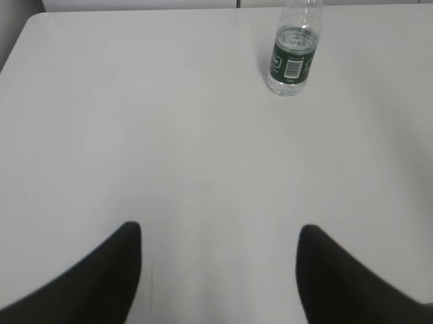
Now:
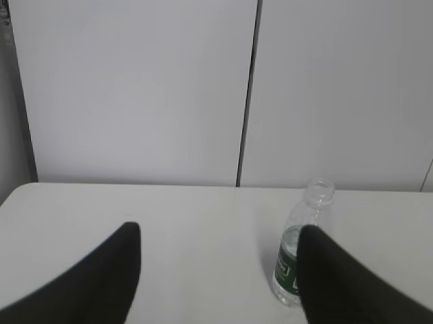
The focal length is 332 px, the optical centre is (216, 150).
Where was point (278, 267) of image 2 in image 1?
[272, 63]
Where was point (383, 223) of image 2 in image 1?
[374, 31]
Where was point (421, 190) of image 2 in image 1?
[418, 2]
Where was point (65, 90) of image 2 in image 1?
out of view
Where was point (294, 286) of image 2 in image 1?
[285, 76]
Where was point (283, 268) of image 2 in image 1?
[276, 62]
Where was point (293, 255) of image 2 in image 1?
[286, 47]
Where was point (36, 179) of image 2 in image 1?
[43, 13]
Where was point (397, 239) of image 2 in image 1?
[384, 43]
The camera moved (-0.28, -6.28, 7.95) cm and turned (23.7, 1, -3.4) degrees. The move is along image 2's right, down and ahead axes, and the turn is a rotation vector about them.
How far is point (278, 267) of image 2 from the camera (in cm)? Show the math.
Same point in image 1: (272, 63)
Lens distortion: small
Corrected for the turn = (272, 63) rotated by (-23.7, -1, 3.4) degrees = (266, 206)
Disparity in y = 206 - 267 = -61 px
Pixels from centre = 206 - 150 = 56 px
Depth = (focal length * move down - pixels from centre * move ahead) / disparity = (332 * (-6.28) - 56 * 7.95) / (-61) = (-2084.96 - 445.2) / (-61) = -2530.16 / (-61) = 41.5 cm
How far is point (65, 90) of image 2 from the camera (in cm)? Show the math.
Same point in image 1: out of view, so can't triangulate
Depth: about 57.1 cm
